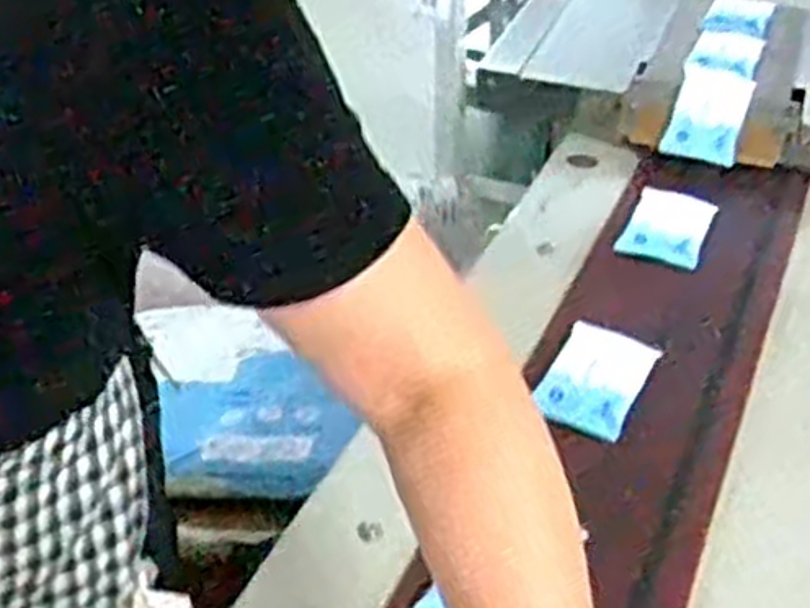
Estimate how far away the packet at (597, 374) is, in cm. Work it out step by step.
Edges: (618, 331), (567, 429)
Actual size ~ 10.2 cm
Apparent size = sqrt((618 - 567)**2 + (429 - 331)**2) = 110 px
Focal length ~ 1110 px
Depth = focal length * actual size / apparent size = 1110 * 10.2 / 110 = 102.9 cm
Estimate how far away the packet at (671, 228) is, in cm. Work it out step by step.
Edges: (628, 218), (706, 237)
Actual size ~ 9.4 cm
Apparent size = sqrt((706 - 628)**2 + (237 - 218)**2) = 80 px
Depth = focal length * actual size / apparent size = 1110 * 9.4 / 80 = 130.4 cm
